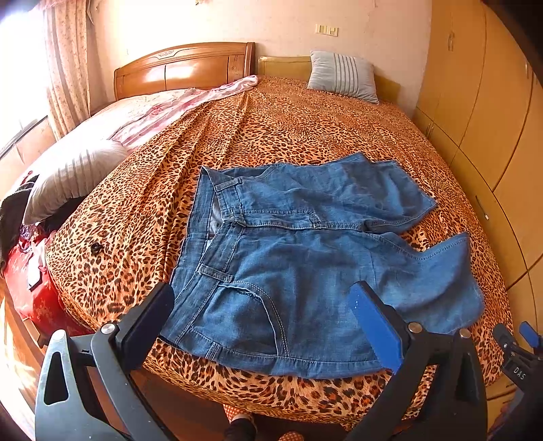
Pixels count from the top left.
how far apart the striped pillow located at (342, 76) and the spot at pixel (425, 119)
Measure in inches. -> about 29.7 in
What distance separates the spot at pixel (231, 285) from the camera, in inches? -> about 10.9 in
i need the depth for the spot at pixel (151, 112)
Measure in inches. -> about 47.5 in
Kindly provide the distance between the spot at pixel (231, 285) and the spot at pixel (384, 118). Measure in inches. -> about 44.5 in
